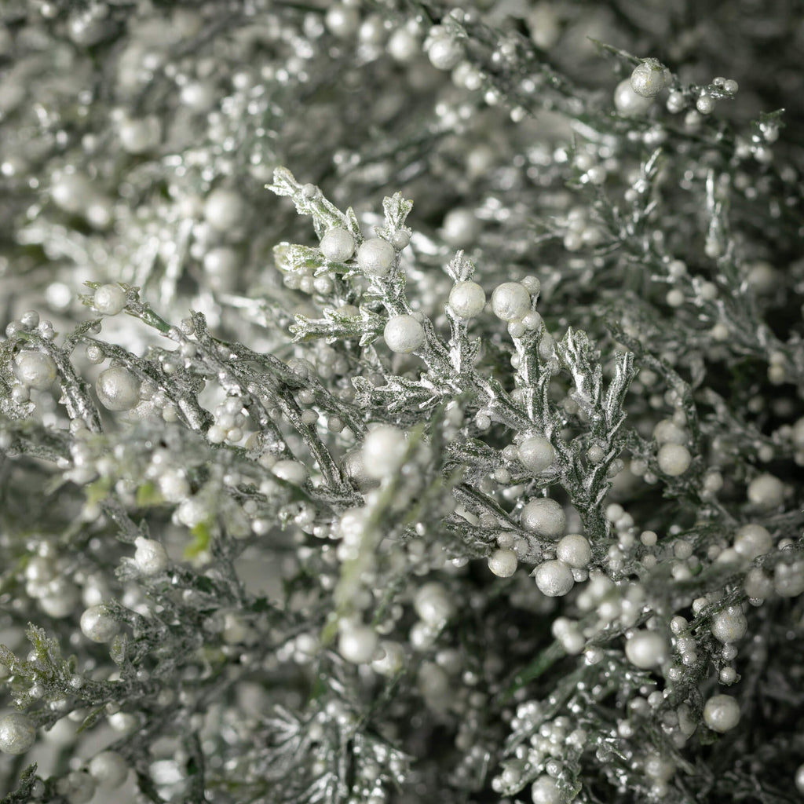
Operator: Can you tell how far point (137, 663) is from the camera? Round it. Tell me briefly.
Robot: 26cm, roughly.
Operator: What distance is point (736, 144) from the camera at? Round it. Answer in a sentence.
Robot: The camera is 29cm from point (736, 144).
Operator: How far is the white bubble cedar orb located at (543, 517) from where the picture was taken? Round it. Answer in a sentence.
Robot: The depth is 24cm.
